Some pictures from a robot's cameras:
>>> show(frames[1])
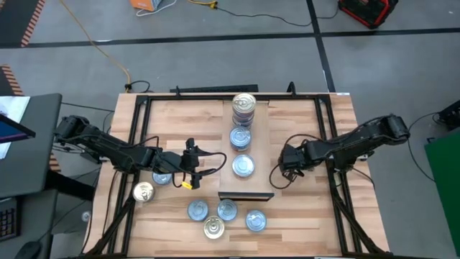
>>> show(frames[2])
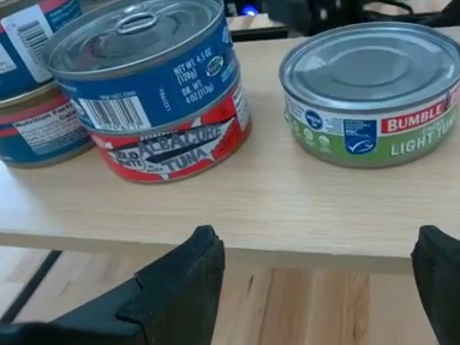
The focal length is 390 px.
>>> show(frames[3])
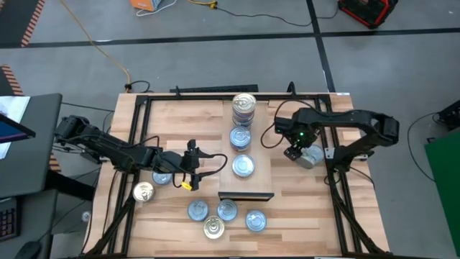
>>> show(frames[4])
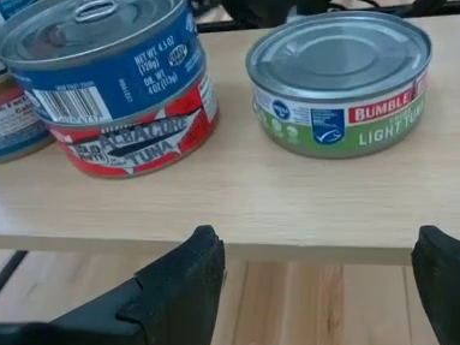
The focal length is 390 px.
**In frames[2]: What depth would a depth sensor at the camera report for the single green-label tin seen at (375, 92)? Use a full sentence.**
The distance between the lens and the single green-label tin seen at (375, 92) is 15.9 centimeters.

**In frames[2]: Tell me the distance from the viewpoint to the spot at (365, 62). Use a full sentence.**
The distance between the lens and the spot at (365, 62) is 17.8 centimeters.

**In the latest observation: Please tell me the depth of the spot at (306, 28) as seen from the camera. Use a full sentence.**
The spot at (306, 28) appears at a camera distance of 20.2 centimeters.

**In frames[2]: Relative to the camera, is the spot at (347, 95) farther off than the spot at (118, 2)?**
Nope

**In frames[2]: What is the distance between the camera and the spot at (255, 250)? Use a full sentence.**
In camera coordinates, the spot at (255, 250) has a depth of 15.2 centimeters.

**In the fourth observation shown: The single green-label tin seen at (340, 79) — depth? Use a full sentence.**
From the lens, the single green-label tin seen at (340, 79) is about 15.8 centimeters away.

